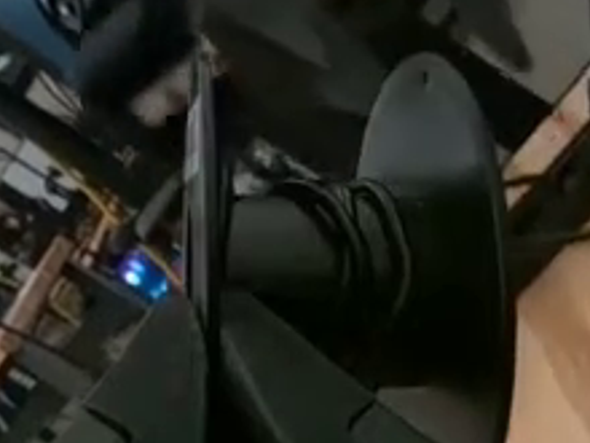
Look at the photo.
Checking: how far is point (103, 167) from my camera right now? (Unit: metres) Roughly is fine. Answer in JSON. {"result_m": 1.14}
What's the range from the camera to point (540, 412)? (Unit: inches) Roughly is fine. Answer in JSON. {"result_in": 25}
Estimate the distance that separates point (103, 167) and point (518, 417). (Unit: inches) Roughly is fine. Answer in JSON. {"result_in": 27}
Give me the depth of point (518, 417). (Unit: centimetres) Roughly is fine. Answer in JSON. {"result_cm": 65}
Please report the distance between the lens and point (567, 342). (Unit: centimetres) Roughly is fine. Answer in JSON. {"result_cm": 65}
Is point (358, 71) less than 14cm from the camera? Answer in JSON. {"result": false}
